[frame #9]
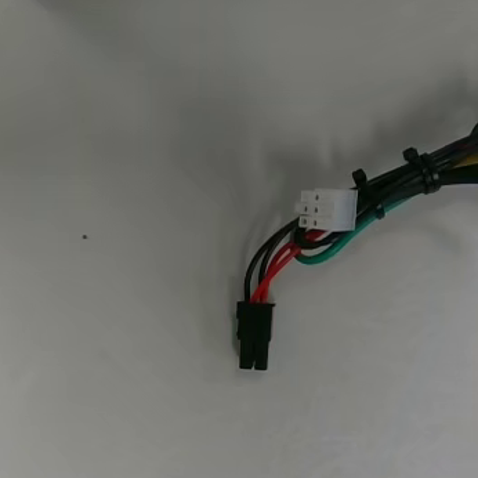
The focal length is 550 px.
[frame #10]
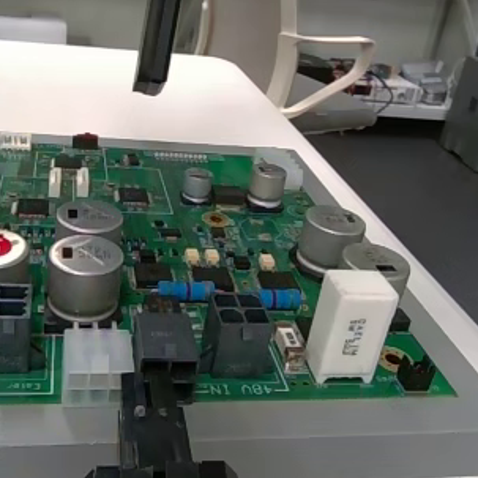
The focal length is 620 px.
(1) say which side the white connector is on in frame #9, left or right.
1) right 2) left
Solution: 1
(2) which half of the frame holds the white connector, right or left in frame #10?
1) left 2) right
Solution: 1
